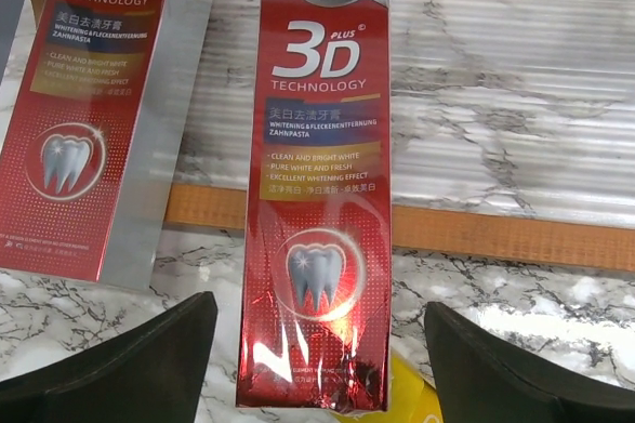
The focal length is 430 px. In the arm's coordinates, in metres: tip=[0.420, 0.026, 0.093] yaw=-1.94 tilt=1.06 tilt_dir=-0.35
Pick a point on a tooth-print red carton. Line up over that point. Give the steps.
Tooth-print red carton: pixel (317, 259)
Where the gripper would land: (317, 314)
Gap right in the image ≈ 0.000 m
Gap up in the image ≈ 0.022 m
Image right, in the arm's axes = (cos(yaw), sin(yaw)) = (cos(-1.94), sin(-1.94)) = (-0.361, -0.933)
Image up, in the arm's axes = (-sin(yaw), cos(yaw)) = (0.933, -0.361)
Move = gap right · image right + gap up · image up = 0.000 · (-0.361, -0.933) + 0.022 · (0.933, -0.361) = (0.021, -0.008) m
Target = tip + move = (0.420, 0.026) + (0.021, -0.008) = (0.441, 0.018) m
Distance to move = √(0.021² + (-0.008)²) = 0.022 m
Lined up to begin with (within 0.02 m)? 0.022 ≥ 0.02, so no
